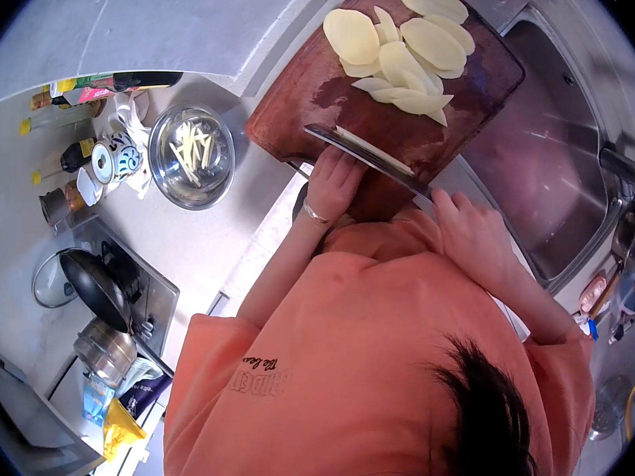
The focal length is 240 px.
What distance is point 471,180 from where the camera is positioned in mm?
347

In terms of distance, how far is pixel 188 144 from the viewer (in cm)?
37.4

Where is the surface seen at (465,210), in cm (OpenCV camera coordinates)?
(15.2, -2.9, 21.7)

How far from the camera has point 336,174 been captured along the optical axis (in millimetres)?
285

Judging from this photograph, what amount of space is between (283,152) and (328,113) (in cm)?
8.9

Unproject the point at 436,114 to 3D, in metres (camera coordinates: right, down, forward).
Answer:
(0.161, -0.167, 0.272)

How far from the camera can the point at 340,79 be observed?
0.278m

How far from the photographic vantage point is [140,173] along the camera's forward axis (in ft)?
1.388

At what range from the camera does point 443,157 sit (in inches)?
12.01

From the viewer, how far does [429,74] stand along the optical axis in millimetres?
241

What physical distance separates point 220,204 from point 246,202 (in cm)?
5.8

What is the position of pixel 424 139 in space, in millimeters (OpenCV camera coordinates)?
(150, -138, 300)

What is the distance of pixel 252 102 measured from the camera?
33.2 cm

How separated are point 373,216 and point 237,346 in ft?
0.864

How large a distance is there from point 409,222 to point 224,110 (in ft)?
1.135

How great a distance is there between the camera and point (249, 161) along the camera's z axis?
0.384 metres
